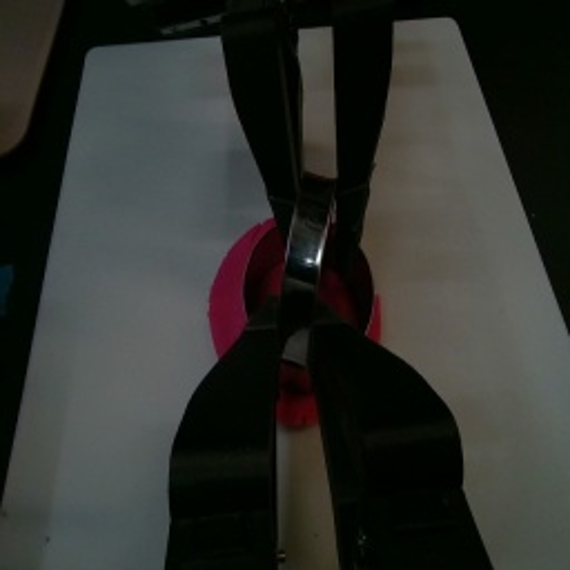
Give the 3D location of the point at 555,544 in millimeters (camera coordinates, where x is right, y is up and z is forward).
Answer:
(97, -70, 124)

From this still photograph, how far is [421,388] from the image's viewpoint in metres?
0.086

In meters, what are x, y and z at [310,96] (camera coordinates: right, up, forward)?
(0.013, 0.071, 0.174)

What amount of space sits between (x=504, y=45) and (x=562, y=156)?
0.182ft

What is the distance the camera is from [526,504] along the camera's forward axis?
0.127 metres

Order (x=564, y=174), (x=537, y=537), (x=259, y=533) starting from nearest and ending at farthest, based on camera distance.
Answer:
(x=259, y=533)
(x=537, y=537)
(x=564, y=174)

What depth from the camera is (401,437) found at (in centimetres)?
7.2

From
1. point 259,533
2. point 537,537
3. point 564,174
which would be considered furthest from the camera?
point 564,174

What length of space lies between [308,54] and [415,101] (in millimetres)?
57

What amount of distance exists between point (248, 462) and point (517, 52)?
21.1 cm

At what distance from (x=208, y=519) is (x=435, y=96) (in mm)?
173

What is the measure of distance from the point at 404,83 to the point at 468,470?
137mm

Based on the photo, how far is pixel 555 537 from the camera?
0.125m

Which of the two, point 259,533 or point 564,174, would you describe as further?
point 564,174

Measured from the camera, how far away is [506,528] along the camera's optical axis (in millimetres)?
125

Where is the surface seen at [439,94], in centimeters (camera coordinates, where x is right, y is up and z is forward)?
(7.7, 7.2, 17.3)

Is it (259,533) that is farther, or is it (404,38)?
(404,38)

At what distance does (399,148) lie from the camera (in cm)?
16.5

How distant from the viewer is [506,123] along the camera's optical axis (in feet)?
0.563

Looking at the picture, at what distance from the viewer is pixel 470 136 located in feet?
0.548

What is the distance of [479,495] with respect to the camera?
12.8cm

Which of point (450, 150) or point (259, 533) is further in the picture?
point (450, 150)
